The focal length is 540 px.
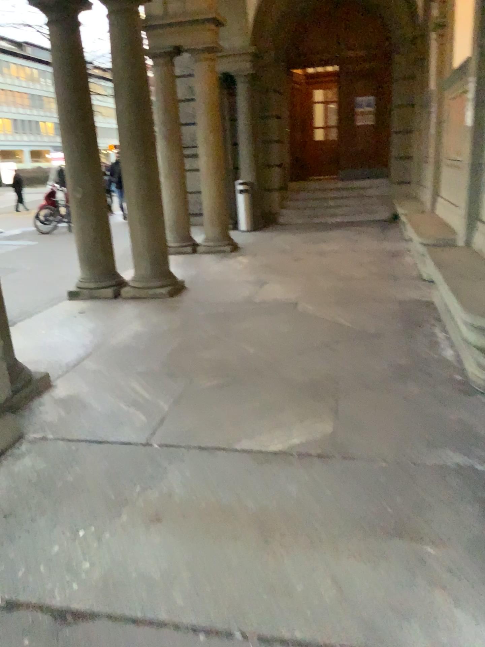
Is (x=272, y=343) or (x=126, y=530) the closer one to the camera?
(x=126, y=530)

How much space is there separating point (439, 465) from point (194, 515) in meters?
1.16

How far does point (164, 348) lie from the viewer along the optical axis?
423cm

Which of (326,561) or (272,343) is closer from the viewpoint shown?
(326,561)

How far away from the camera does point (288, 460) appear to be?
2635 millimetres

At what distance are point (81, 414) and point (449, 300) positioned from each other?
2458mm

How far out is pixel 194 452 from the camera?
2.75 meters

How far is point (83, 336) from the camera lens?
4.65m

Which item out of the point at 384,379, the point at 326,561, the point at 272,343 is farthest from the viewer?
the point at 272,343

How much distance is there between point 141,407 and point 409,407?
5.19 feet

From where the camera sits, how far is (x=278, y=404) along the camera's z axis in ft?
10.5

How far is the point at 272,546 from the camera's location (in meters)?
2.08

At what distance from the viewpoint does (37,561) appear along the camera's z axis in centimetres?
207

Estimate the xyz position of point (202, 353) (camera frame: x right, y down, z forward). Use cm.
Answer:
(-30, 28, 408)

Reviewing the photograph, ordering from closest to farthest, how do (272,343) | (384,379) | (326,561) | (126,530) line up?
1. (326,561)
2. (126,530)
3. (384,379)
4. (272,343)

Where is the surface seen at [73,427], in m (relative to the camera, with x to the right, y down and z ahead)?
(-0.96, 0.63, 3.07)

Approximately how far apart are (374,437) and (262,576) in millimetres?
1083

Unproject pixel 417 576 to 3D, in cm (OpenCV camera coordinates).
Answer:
(62, 92, 189)

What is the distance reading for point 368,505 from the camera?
2.27m

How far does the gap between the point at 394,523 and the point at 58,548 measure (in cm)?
135

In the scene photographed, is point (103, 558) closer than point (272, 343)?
Yes

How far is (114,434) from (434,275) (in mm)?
2620

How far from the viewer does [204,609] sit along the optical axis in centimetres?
181
